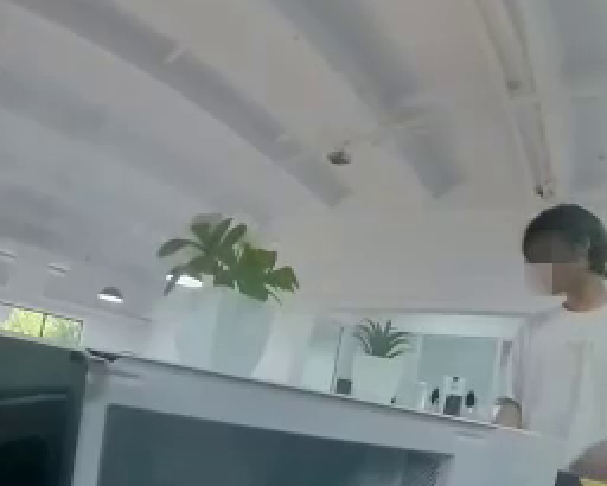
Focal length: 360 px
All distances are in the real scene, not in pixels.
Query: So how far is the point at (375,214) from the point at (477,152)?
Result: Approx. 1.434 m.
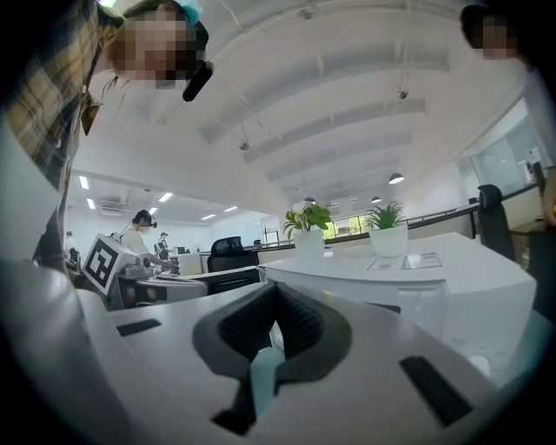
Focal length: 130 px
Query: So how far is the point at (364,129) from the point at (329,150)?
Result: Approx. 1.140 m.
